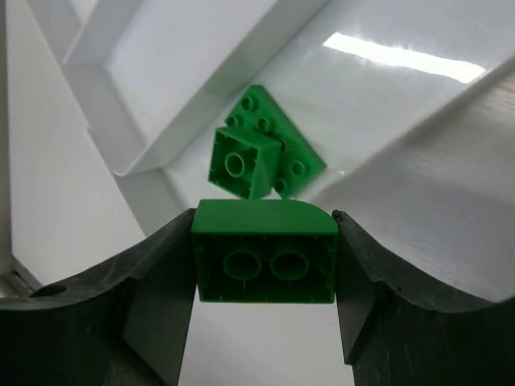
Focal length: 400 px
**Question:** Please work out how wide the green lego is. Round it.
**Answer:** 5 centimetres

